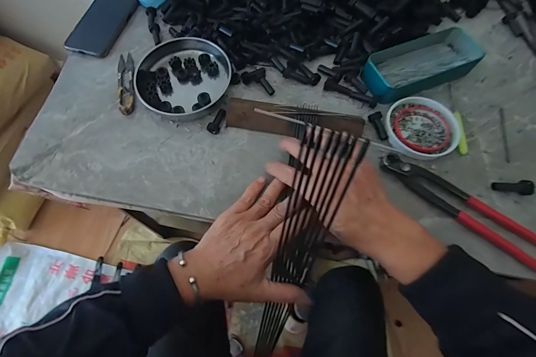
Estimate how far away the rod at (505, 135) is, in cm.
39.2
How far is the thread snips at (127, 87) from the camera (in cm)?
45.3
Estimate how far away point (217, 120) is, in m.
0.41
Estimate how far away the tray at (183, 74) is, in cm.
44.0
